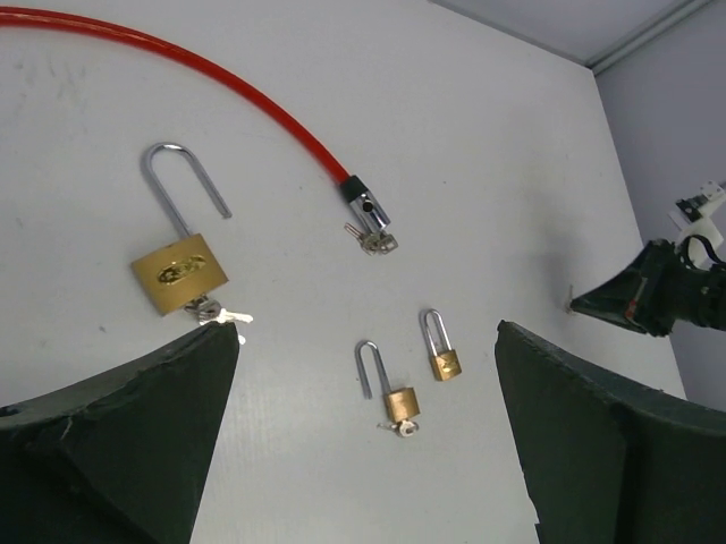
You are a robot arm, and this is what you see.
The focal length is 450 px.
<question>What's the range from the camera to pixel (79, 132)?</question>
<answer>33.5 cm</answer>
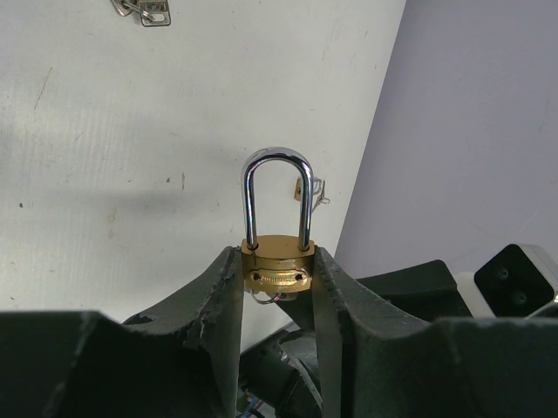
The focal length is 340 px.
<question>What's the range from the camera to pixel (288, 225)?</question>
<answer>48.6 cm</answer>
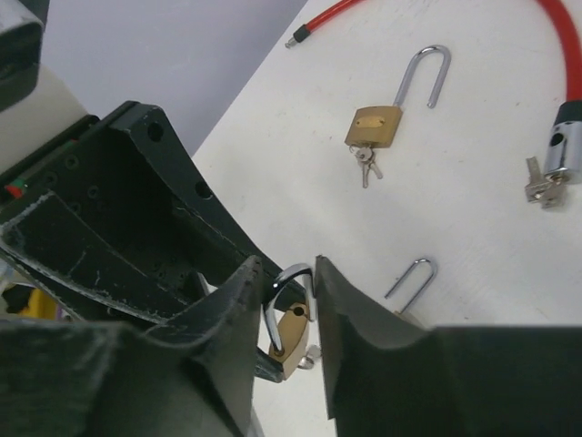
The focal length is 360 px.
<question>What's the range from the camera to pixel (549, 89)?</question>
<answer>29.5 cm</answer>
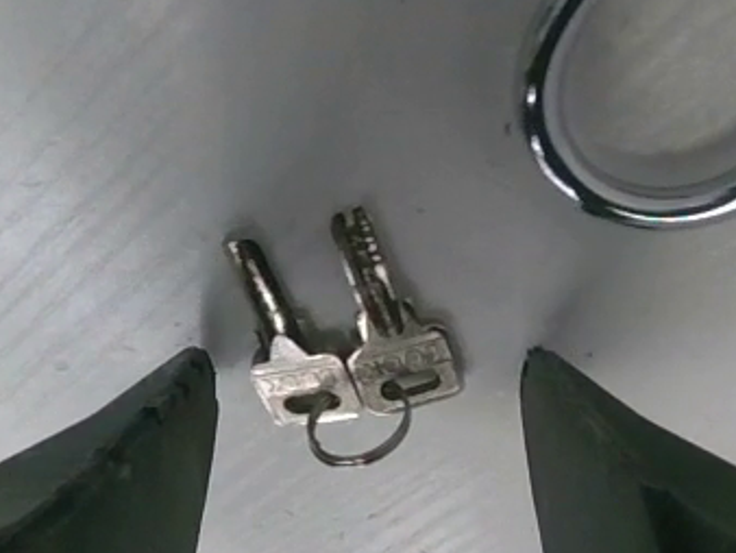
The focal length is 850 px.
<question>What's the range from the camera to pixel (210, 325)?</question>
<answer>14.8 cm</answer>
